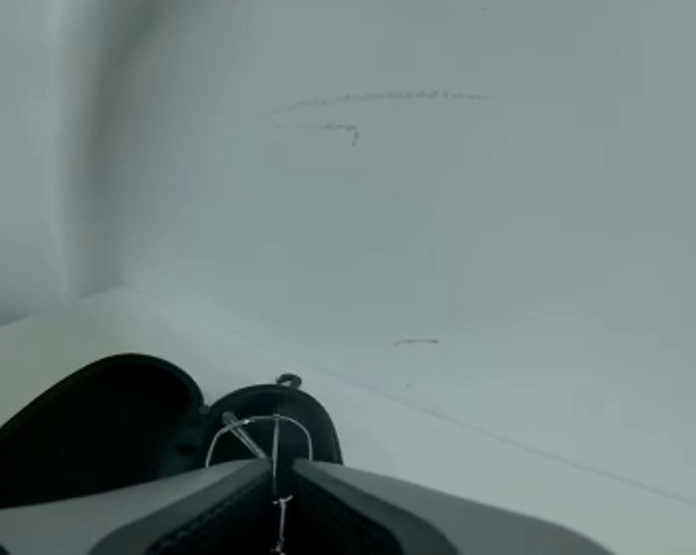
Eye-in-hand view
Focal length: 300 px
<question>Is the spot at (413, 50) less than 300 mm from the camera?</question>
<answer>yes</answer>
<question>How far off is the spot at (72, 278) from whoever took this picture? A rough figure will do.</question>
<answer>385 mm</answer>
<question>How far does the camera sit from the spot at (278, 110)? A rough figure will do.</question>
<answer>198 mm</answer>
